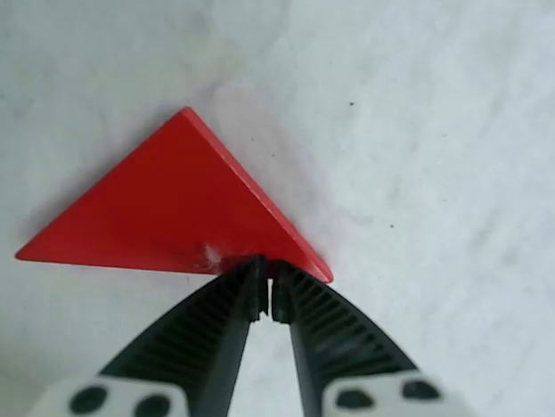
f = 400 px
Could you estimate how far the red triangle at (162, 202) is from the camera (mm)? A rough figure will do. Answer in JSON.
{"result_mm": 113}

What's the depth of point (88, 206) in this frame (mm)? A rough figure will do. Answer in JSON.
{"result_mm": 112}

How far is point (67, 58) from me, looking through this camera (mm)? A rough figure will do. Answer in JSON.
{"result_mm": 108}

